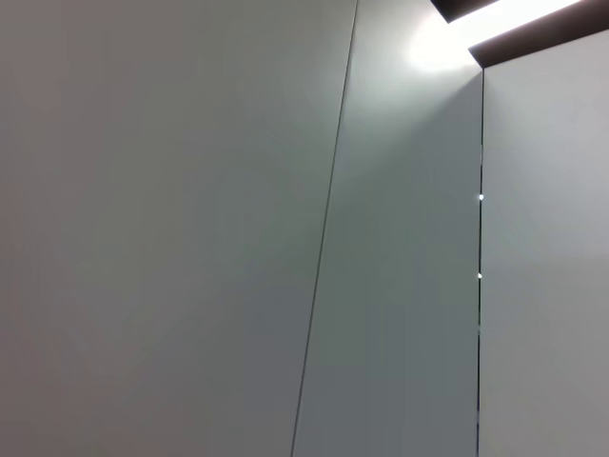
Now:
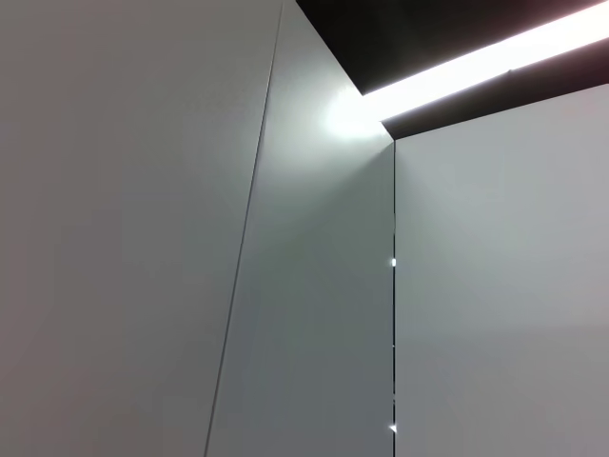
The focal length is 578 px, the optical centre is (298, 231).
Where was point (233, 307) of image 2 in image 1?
[324, 236]
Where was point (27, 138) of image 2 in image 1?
[146, 89]
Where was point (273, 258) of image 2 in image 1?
[360, 191]
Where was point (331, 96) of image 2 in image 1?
[416, 27]
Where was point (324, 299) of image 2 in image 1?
[409, 229]
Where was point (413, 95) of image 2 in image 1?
[507, 18]
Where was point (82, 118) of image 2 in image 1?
[189, 68]
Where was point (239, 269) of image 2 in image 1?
[328, 202]
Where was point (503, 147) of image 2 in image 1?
[599, 71]
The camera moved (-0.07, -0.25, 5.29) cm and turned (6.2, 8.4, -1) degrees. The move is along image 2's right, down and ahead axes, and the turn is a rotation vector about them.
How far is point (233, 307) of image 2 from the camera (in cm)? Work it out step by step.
Match in image 1: (324, 236)
Lens distortion: small
Without the rotation = (324, 236) rotated by (-6.2, -8.4, 1) degrees = (238, 299)
Shift in y = 299 − 307 = -8 px, too small to triangulate
Depth by eye ≈ 60.0 cm
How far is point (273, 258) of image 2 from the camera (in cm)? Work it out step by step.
Match in image 1: (360, 191)
Lens distortion: small
Without the rotation = (360, 191) rotated by (-6.2, -8.4, 1) degrees = (275, 254)
Shift in y = 254 − 258 = -4 px, too small to triangulate
Depth by eye ≈ 68.2 cm
